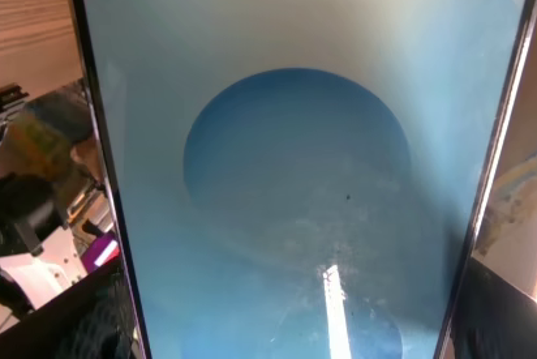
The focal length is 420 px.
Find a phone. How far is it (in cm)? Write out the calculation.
Position in the image: (305, 18)
Edges: (95, 124), (505, 124)
Size in pixels = 505 − 95 = 410 px
Real size ≈ 7.1 cm
Distance from the camera = focal length × real size / size in pixels = 420 × 7.1 / 410 = 7.3 cm
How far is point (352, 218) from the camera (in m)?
0.081
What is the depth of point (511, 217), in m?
2.784
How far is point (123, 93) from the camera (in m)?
0.073
